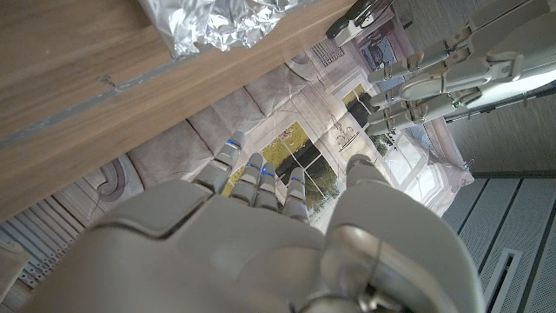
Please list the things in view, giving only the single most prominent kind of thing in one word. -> Hands
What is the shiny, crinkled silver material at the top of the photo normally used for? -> Aluminium foil is normally used for wrapping or covering food.
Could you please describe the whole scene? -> The photo shows grey robotic hands with jointed fingers, seen at close range over a printed sheet that pictures a room with windows. Crinkled silver foil lies on a wooden surface at the top. A grey slatted surface is visible at the lower right.
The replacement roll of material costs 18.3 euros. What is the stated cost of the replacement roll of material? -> The stated cost of the replacement roll is 18.3 euros.
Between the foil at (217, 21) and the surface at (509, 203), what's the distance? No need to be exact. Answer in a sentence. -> My estimate is 229 centimeters.
